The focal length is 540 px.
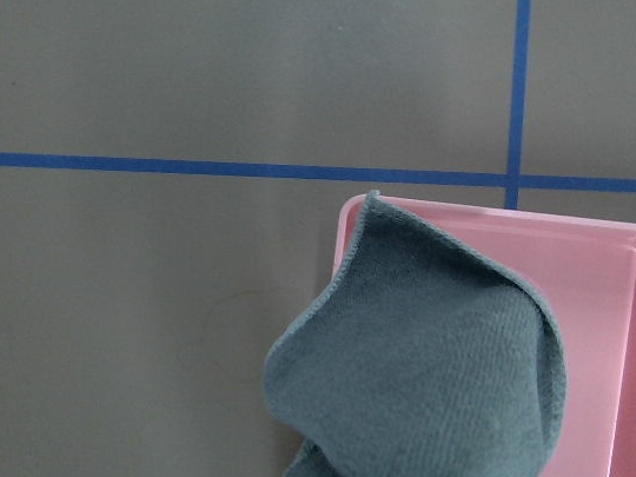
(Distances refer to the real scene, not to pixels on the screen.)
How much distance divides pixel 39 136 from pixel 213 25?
0.499ft

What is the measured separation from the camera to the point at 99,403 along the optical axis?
0.419m

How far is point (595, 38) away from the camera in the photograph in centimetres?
40.0

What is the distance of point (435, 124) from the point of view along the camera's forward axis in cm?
40.4

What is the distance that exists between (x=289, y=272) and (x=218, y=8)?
20.1 cm

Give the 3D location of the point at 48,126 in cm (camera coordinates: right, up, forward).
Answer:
(-19.8, 8.2, 40.7)

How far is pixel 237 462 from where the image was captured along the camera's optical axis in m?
0.421

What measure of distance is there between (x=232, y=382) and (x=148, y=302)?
0.087 meters

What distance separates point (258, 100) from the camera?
1.328ft

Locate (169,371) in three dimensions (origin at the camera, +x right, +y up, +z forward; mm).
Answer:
(-113, -101, 417)

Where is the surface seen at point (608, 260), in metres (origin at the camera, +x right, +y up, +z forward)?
(0.219, -0.017, 0.405)

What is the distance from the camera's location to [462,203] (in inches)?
16.05

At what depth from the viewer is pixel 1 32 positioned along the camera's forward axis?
40.4 cm

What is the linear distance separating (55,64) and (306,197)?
0.208 m

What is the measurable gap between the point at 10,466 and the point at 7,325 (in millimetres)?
109

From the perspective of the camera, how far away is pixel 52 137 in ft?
1.337

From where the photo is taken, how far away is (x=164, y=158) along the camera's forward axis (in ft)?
1.338

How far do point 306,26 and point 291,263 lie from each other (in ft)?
0.576
